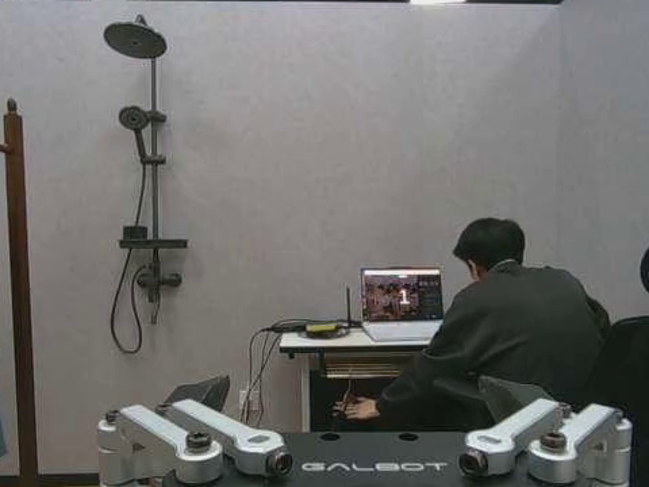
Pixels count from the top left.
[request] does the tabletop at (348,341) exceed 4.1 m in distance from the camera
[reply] No
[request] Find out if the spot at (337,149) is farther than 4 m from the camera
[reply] No
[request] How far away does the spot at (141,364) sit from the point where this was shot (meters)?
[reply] The z-distance from the camera to the spot at (141,364) is 2.06 m.
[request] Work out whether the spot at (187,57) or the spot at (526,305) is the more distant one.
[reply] Given the spot at (187,57) and the spot at (526,305), the farther one from the lens is the spot at (187,57).
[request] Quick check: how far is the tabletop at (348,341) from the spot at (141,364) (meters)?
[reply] The tabletop at (348,341) and the spot at (141,364) are 0.97 m apart.
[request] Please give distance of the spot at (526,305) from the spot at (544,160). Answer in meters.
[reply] The distance from the spot at (526,305) to the spot at (544,160) is 1.19 m.
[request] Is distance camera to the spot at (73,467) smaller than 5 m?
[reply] Yes
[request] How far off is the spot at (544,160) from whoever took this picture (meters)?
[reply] The image puts the spot at (544,160) at a depth of 2.13 m.
